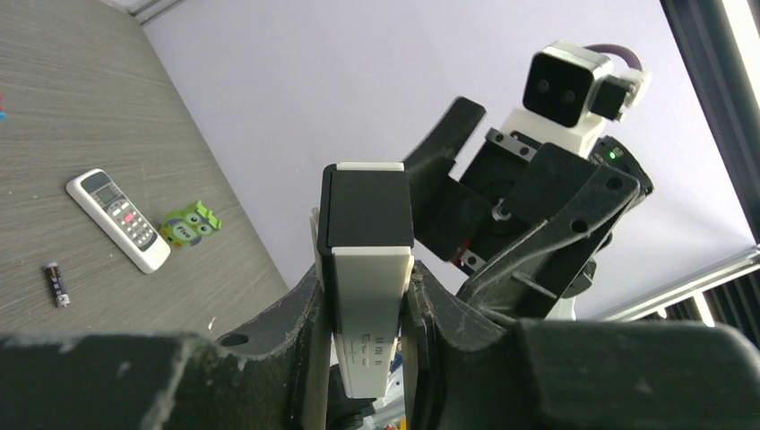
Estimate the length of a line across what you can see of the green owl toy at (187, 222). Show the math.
True size ≈ 5.2 cm
Endpoints: (180, 210), (199, 242)
Size in pixels = √((199 − 180)² + (242 − 210)²) = 37 px
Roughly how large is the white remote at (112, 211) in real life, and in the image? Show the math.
True size ≈ 13.3 cm
Endpoints: (80, 175), (161, 264)
Size in pixels = √((161 − 80)² + (264 − 175)²) = 120 px
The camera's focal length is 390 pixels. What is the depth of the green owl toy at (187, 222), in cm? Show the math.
Depth = focal length × true size ÷ size in pixels = 390 × 5.2 ÷ 37 = 54.8 cm
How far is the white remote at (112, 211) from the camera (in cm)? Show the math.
Depth = focal length × true size ÷ size in pixels = 390 × 13.3 ÷ 120 = 43.2 cm
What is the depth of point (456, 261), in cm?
26.1
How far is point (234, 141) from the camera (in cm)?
82.0
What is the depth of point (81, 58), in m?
0.54
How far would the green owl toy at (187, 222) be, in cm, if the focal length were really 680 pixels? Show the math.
Depth = focal length × true size ÷ size in pixels = 680 × 5.2 ÷ 37 = 95.6 cm
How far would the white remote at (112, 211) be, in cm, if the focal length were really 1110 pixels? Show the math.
Depth = focal length × true size ÷ size in pixels = 1110 × 13.3 ÷ 120 = 123.0 cm
